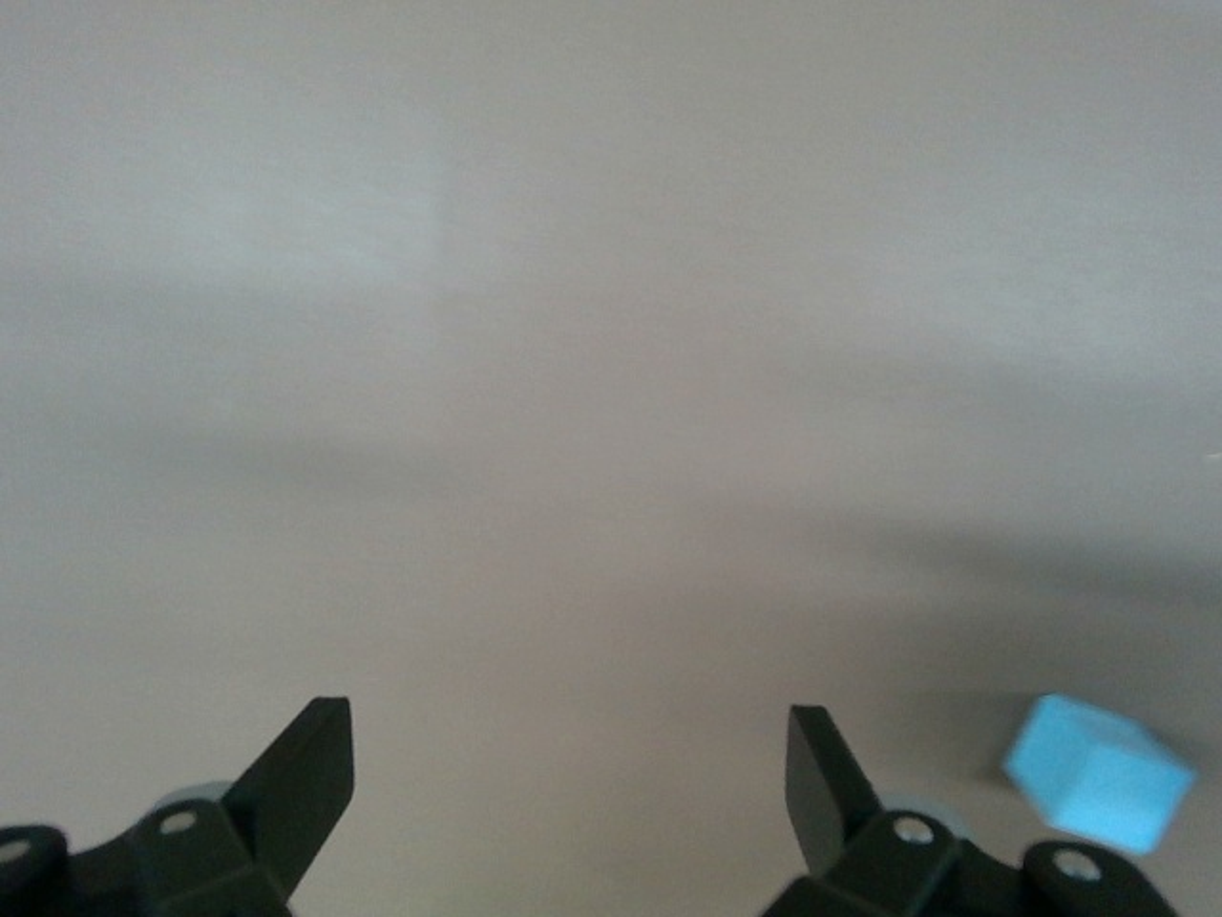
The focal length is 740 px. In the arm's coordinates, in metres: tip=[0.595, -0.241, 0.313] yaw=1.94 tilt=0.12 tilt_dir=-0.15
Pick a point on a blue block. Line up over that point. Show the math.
Blue block: pixel (1096, 772)
Spot straight below the gripper: (629, 471)
Gap right in the image: about 0.279 m
Gap up in the image: about -0.173 m
Image right, in the arm's axes = (cos(yaw), sin(yaw)) = (cos(1.94), sin(1.94)) = (-0.361, 0.933)
Image up, in the arm's axes = (-sin(yaw), cos(yaw)) = (-0.933, -0.361)
Move = gap right * image right + gap up * image up = 0.279 * (-0.361, 0.933) + (-0.173) * (-0.933, -0.361) = (0.061, 0.323) m
New position = tip + move = (0.595, -0.241) + (0.061, 0.323) = (0.656, 0.082) m
Distance to move = sqrt(0.061^2 + 0.323^2) = 0.329 m
Lined up already (within 0.02 m)? 0.329 >= 0.02, so no
